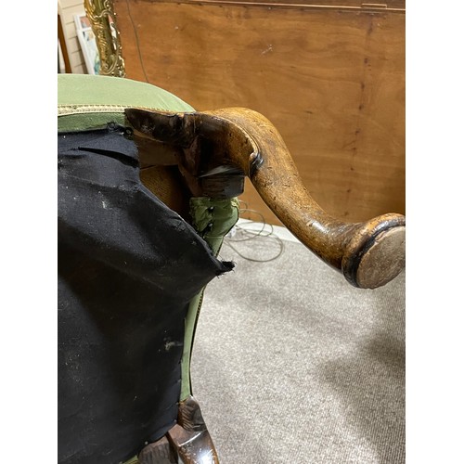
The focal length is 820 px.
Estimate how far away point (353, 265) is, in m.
0.953
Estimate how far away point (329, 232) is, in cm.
99.2
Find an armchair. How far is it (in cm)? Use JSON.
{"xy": [166, 258], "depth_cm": 120.0}
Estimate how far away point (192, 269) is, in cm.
123.0
